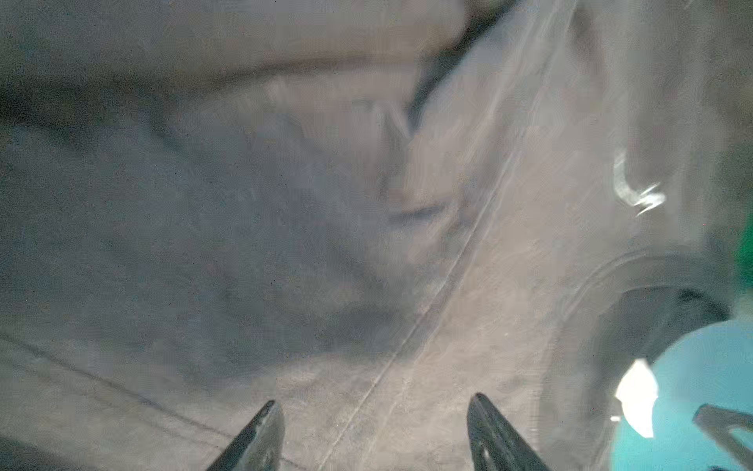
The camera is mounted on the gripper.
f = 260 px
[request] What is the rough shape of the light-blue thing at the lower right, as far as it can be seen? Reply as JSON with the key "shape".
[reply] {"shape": "round"}
[request] wrist cam: the cloth at pixel (285, 244) above or below the jaws' center line, how far
Measure in mm.
[reply] Up by 34 mm
[request] What's the sideways correction so the jaws line up with the cloth at pixel (285, 244), in mm?
[reply] Left by 38 mm
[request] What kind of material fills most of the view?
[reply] Greyish fabric with stitched seams
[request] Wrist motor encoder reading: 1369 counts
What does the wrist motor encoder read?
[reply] 1369 counts
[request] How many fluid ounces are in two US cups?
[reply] 16 fluid ounces
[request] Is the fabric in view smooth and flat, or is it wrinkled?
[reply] Wrinkled
